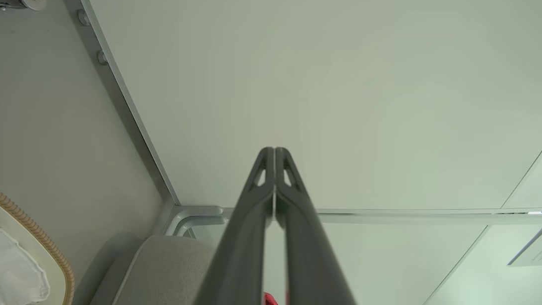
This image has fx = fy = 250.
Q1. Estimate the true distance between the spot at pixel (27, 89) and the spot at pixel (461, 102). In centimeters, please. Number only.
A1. 92.4

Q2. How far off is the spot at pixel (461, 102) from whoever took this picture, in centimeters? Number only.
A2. 55.4

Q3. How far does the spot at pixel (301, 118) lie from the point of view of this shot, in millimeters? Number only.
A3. 632

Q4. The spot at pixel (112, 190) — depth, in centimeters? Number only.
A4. 66.1

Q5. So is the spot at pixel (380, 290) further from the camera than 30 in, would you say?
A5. yes

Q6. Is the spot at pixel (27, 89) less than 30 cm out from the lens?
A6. no

